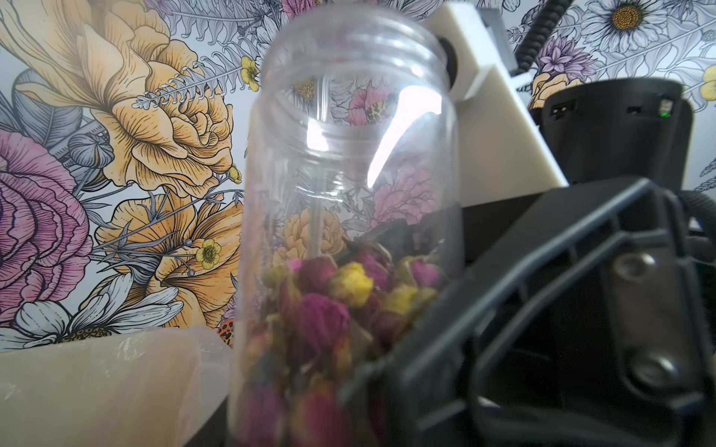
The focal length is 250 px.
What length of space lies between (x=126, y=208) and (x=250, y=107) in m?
0.34

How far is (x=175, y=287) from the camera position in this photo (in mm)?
529

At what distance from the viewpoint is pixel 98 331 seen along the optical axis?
43.0 centimetres

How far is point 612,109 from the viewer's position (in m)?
0.12

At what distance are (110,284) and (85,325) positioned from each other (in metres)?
0.07

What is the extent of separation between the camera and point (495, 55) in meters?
0.09

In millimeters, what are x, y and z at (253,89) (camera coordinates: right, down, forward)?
(-242, -295, 624)

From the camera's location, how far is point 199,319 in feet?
1.92

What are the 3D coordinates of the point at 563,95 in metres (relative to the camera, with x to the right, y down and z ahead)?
(0.120, -0.064, 0.141)

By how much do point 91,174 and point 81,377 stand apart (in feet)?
1.00

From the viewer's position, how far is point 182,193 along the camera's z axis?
0.52 metres

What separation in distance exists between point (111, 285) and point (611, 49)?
102.6cm

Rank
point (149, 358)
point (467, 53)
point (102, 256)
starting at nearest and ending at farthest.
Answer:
1. point (467, 53)
2. point (149, 358)
3. point (102, 256)

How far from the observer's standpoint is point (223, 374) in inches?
8.66

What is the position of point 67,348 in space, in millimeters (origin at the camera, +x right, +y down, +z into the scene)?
(-261, 114, 232)

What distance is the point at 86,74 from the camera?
1.238 ft

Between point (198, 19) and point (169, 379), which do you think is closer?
point (169, 379)

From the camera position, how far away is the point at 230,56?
0.57m

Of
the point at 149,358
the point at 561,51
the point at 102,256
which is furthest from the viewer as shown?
the point at 561,51

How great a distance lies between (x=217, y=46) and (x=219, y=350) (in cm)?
57.3

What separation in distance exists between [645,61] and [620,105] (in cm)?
60.2

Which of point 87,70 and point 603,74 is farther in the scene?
point 603,74
